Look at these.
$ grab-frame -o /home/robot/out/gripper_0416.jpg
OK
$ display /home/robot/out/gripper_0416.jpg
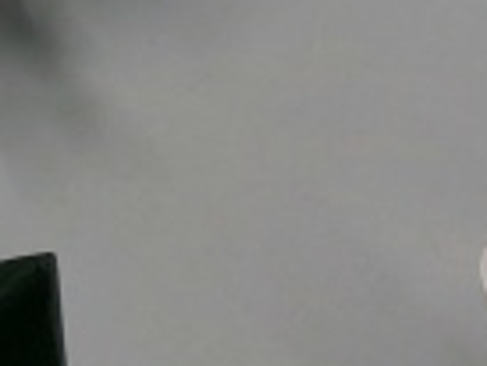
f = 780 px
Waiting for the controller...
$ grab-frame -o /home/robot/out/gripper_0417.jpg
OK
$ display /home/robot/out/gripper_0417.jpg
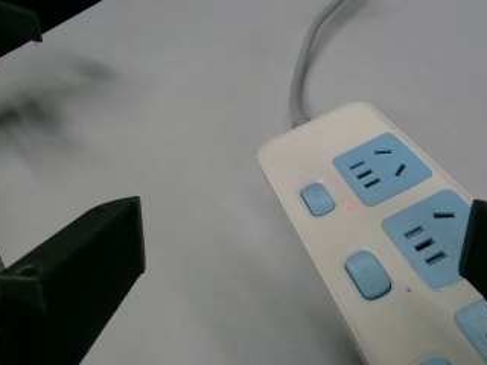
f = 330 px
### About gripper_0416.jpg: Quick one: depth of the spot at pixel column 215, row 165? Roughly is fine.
around 29 cm

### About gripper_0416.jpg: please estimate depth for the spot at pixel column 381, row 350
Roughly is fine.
around 21 cm

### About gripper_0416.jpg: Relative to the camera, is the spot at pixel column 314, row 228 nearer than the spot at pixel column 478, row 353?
no

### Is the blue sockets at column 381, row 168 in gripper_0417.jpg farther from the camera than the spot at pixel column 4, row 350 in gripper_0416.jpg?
yes

